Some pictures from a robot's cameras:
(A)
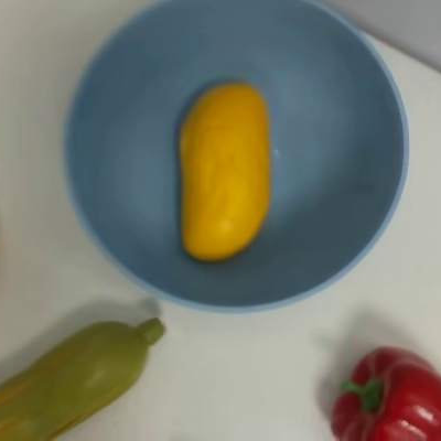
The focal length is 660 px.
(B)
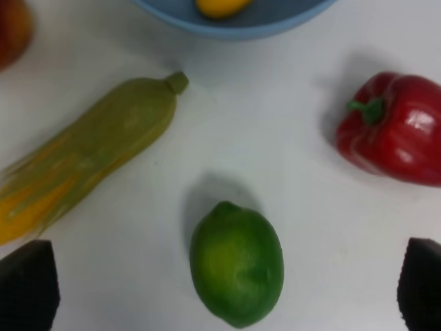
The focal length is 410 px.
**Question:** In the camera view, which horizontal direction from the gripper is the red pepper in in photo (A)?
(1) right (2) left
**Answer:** (1) right

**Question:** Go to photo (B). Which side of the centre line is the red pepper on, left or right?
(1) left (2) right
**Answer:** (2) right

